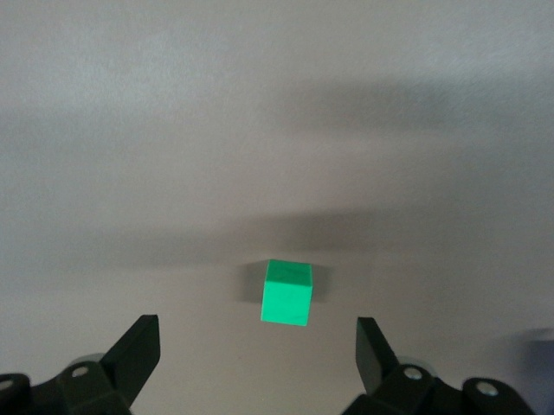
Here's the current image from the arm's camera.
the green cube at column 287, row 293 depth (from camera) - 0.23 meters.
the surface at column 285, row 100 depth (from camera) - 0.22 meters.
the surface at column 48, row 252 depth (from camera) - 0.26 meters.
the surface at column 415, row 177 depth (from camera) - 0.24 meters.
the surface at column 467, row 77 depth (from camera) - 0.22 meters.
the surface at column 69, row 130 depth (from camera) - 0.23 meters.
